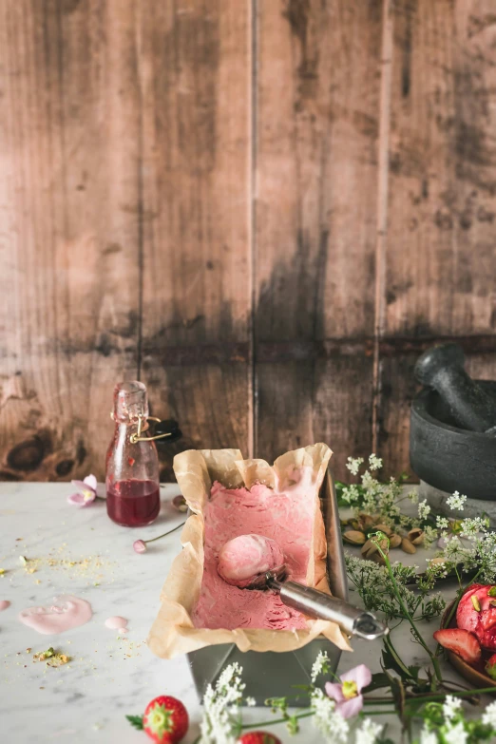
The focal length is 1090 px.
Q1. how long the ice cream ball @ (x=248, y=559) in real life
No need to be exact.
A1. End to end, the ice cream ball @ (x=248, y=559) spans about 6 centimeters.

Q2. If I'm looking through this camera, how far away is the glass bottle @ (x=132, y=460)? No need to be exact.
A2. The camera sees the glass bottle @ (x=132, y=460) at a depth of 111 centimeters.

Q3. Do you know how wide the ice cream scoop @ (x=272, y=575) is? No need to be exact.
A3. The real-world width of the ice cream scoop @ (x=272, y=575) is close to 4 centimeters.

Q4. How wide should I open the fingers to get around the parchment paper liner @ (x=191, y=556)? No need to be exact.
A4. Side to side, the width of the parchment paper liner @ (x=191, y=556) is about 15 centimeters.

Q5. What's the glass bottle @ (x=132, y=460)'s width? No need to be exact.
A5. The breadth of the glass bottle @ (x=132, y=460) is about 5 centimeters.

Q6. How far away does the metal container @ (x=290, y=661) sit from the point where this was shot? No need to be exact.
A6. The metal container @ (x=290, y=661) sits 82 centimeters from the camera.

